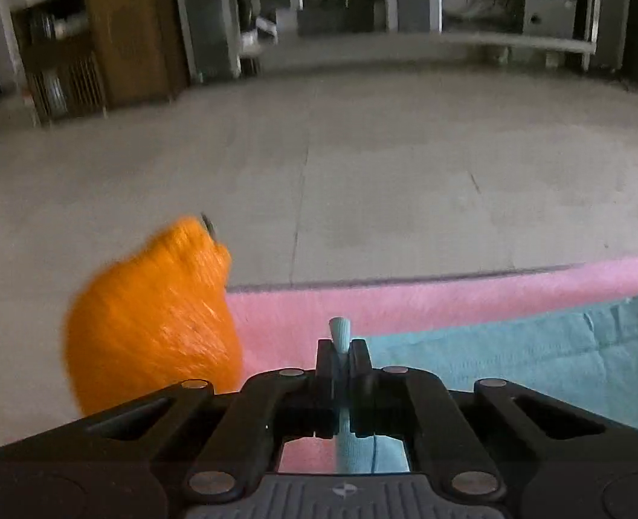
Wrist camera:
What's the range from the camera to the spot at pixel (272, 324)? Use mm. ~283mm.
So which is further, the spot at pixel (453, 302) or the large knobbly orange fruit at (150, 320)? The spot at pixel (453, 302).
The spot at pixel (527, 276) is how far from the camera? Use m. ~0.287m.
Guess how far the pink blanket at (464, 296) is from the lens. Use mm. ~285mm.
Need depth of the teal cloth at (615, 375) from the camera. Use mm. ~219mm.
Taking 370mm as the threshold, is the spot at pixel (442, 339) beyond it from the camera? Nope.
